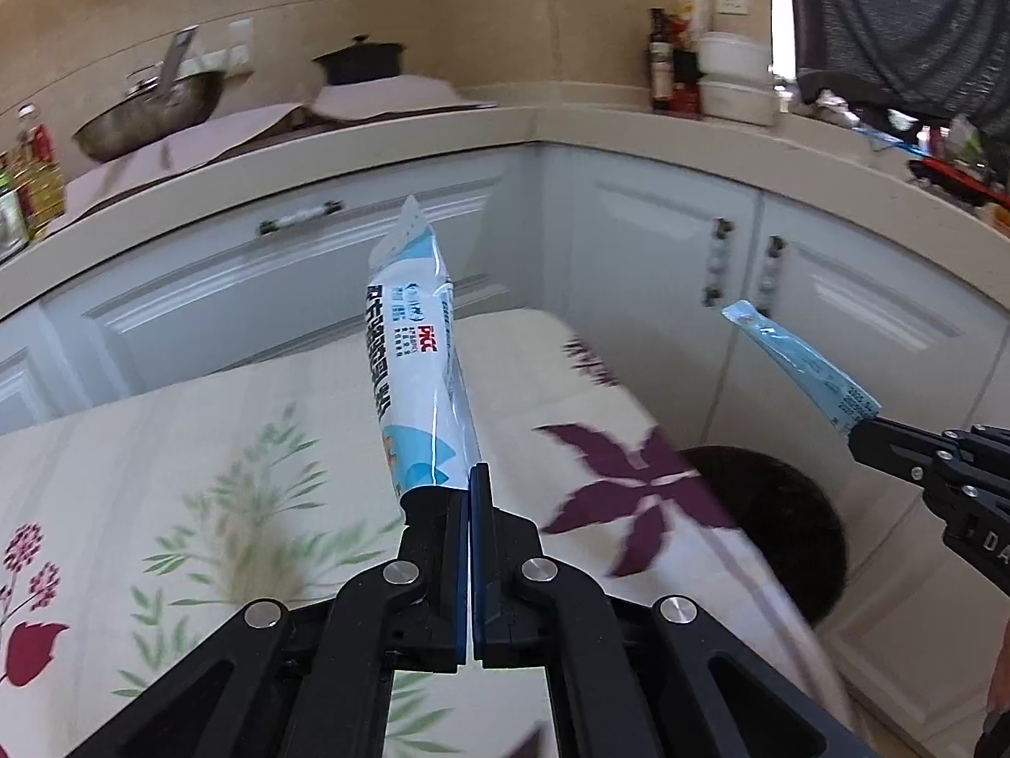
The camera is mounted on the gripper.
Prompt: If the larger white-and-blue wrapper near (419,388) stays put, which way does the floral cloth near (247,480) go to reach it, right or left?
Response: right

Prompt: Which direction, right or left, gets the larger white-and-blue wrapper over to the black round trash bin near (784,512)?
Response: right

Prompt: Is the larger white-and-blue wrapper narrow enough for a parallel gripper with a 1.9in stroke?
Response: Yes.

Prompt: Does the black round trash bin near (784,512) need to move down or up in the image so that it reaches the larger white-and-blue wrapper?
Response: up

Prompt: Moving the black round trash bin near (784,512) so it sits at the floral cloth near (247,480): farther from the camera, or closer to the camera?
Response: closer

